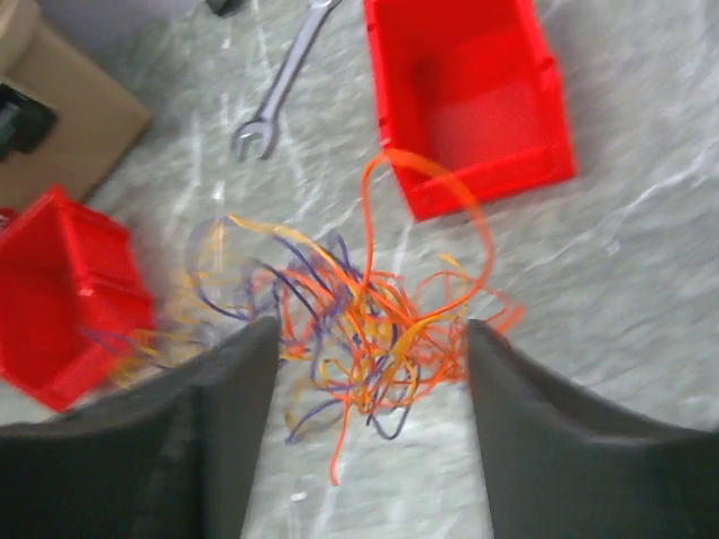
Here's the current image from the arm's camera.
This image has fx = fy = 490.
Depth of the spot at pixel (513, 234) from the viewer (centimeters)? 35.8 centimeters
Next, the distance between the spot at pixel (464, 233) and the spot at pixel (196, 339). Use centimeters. 26.3 centimeters
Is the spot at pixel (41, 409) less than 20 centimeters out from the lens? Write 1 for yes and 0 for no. 0
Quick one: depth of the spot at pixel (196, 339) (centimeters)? 45.7 centimeters
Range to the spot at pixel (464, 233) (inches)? 14.8 inches
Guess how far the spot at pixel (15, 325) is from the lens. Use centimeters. 47.9 centimeters
